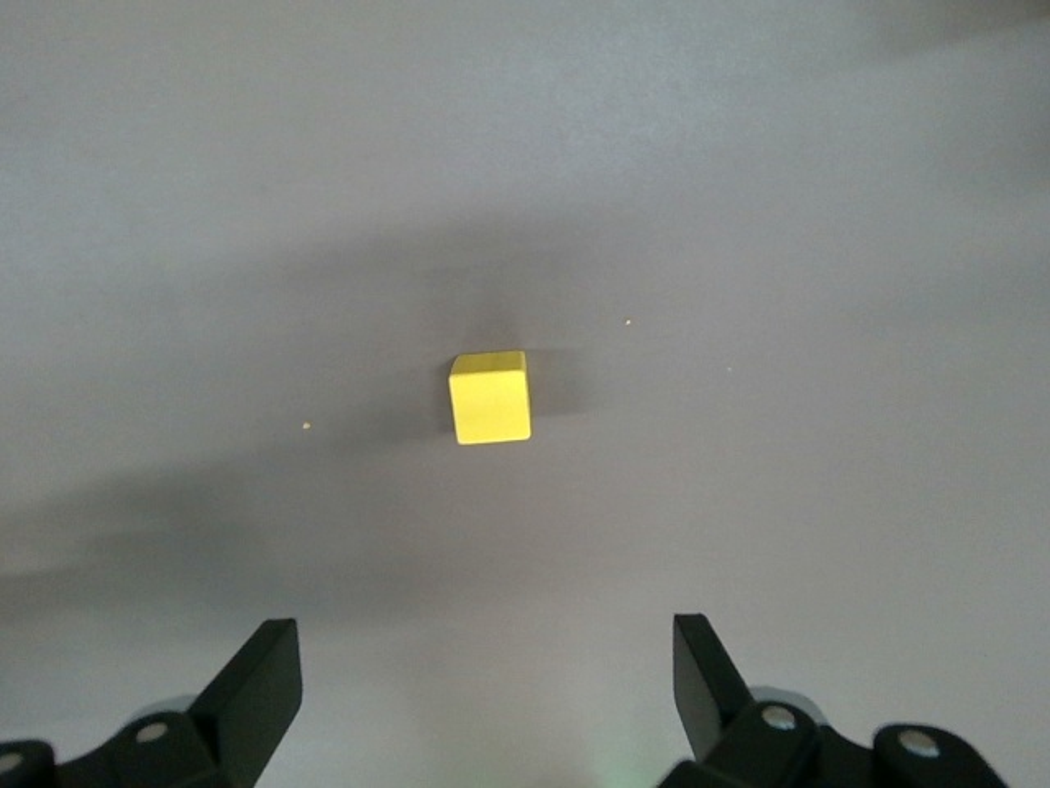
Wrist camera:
Prompt: To grasp the yellow block at [486, 381], what opening width is needed (mm)? No need to be exact. Answer in JSON.
Response: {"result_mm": 50}

